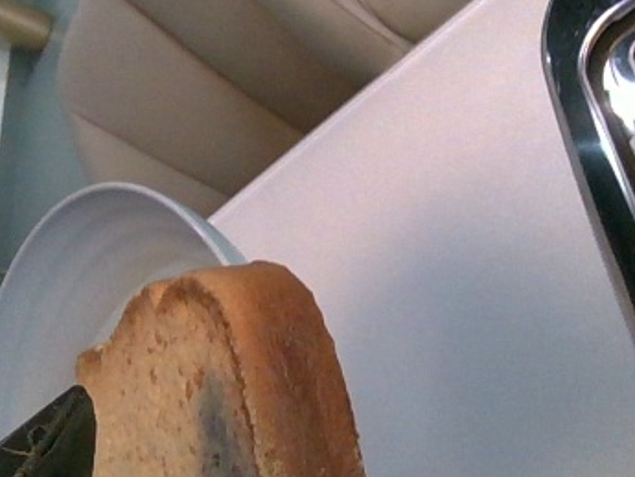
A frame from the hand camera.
- How far do you reckon the point at (553, 417) is from the plate near (59, 284) (cm)?
- 30.4 cm
- The point at (159, 113) nearer to the lens than the point at (0, 391)? Reply YES or NO.
- NO
- Kindly provide the distance between the point at (159, 113) and the point at (0, 391). I need it in cm.
- ~61.5 cm
- Need to know how much deeper the point at (192, 74) is than the plate near (59, 284). I need it in cm.
- Around 57.3 cm deeper.
- Is the distance from the camera to the point at (271, 314) greater than the distance to the point at (553, 417)? Reply YES or NO.
- NO
- Let me know the depth of the point at (179, 382). I need it in cm.
- About 13.7 cm.
- What is the distance between the camera and the point at (186, 174) (cm)?
- Around 90.3 cm.
